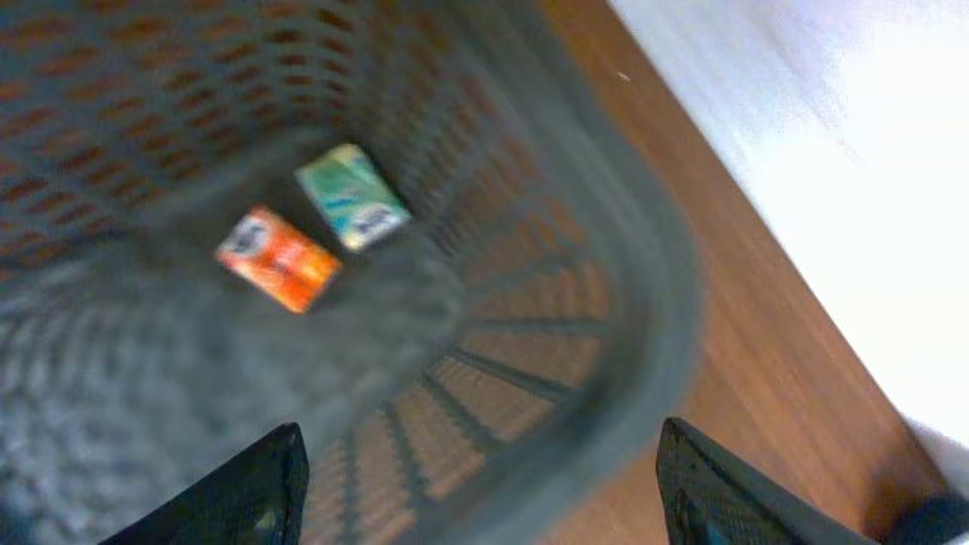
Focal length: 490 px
Quick check: is the green packet at (358, 205) more than 60 centimeters away from the fingertips on the gripper, as the crow flies? Format: JSON
Answer:
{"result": false}
Moving 10 centimeters along the pointing direction, do the gripper's fingertips overshoot the orange packet at (270, 255)? Format: JSON
Answer:
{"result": false}
From the orange packet at (270, 255), is the gripper toward the right or left edge of the image? Format: JSON
Answer:
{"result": "right"}
